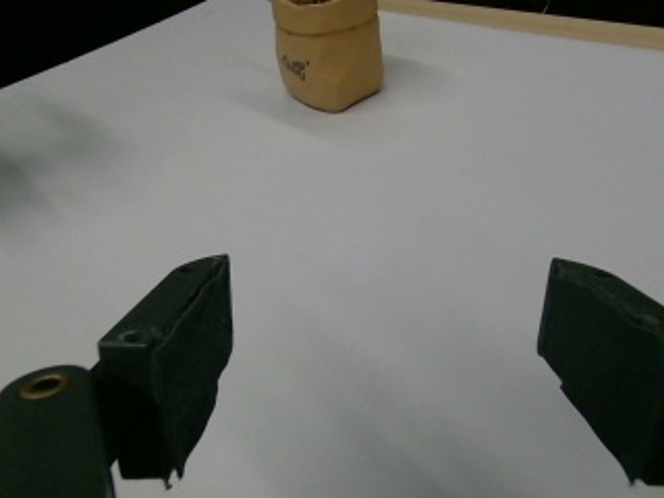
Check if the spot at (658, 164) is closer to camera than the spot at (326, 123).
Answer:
Yep
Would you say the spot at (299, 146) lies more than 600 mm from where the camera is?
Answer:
Nope
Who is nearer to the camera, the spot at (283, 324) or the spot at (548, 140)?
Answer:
spot at (283, 324)
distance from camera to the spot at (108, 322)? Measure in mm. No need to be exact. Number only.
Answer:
231
